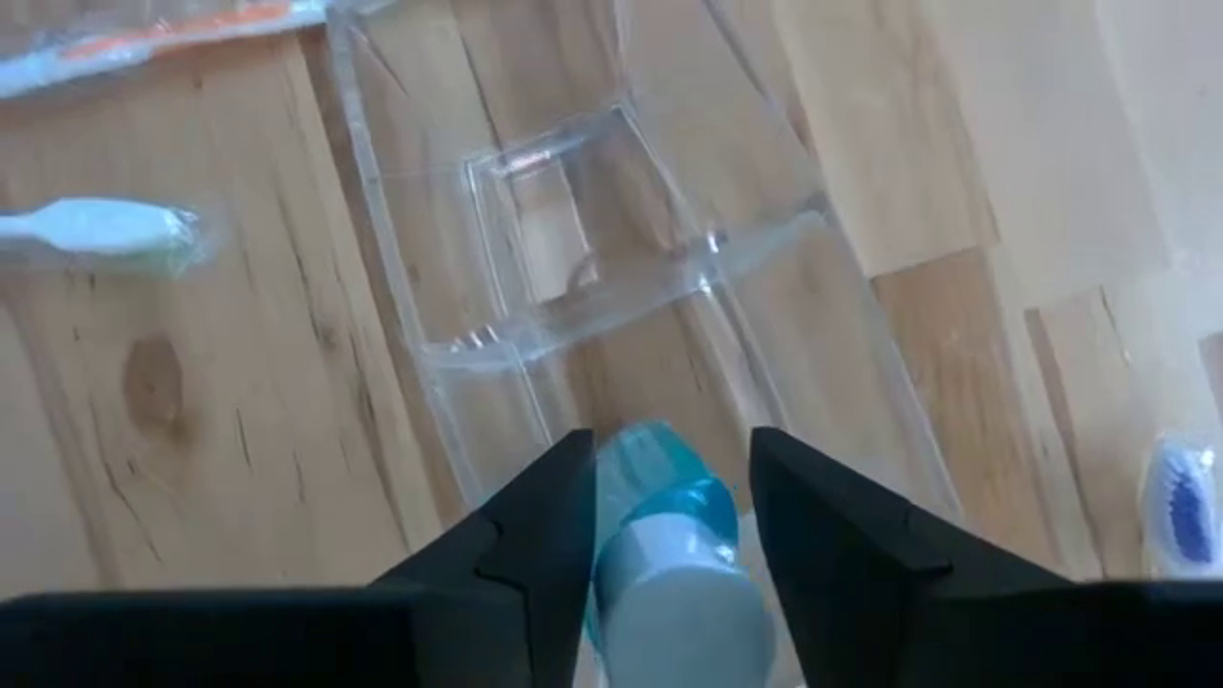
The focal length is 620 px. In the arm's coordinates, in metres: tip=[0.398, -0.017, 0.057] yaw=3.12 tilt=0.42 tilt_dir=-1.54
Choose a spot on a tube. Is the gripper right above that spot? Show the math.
Tube: at (660, 545)
Going straight down, the gripper lands at: (667, 424)
Offset right in the image: about -0.005 m
Offset up in the image: about -0.011 m
Image right, in the arm's axes = (cos(yaw), sin(yaw)) = (cos(3.12), sin(3.12)) = (-1.000, 0.022)
Image up, in the arm's axes = (-sin(yaw), cos(yaw)) = (-0.022, -1.000)
Move = offset right * image right + offset up * image up = -0.005 * (-1.000, 0.022) + (-0.011) * (-0.022, -1.000) = (0.005, 0.011) m
Goal = tip + move = (0.398, -0.017) + (0.005, 0.011) = (0.403, -0.006) m
Length of the move = sqrt(0.005^2 + 0.011^2) = 0.012 m
Lined up (within 0.02 m)? 0.012 < 0.02, so yes
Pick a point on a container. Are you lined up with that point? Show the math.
Container: at (576, 251)
Going straight down, the gripper lands at: (667, 424)
Offset right in the image: about -0.026 m
Offset up in the image: about 0.048 m
Image right, in the arm's axes = (cos(yaw), sin(yaw)) = (cos(3.12), sin(3.12)) = (-1.000, 0.022)
Image up, in the arm's axes = (-sin(yaw), cos(yaw)) = (-0.022, -1.000)
Move = offset right * image right + offset up * image up = -0.026 * (-1.000, 0.022) + 0.048 * (-0.022, -1.000) = (0.025, -0.049) m
Goal = tip + move = (0.398, -0.017) + (0.025, -0.049) = (0.423, -0.066) m
Length of the move = sqrt(0.025^2 + (-0.049)^2) = 0.055 m
Lined up (within 0.02 m)? 0.055 >= 0.02, so no
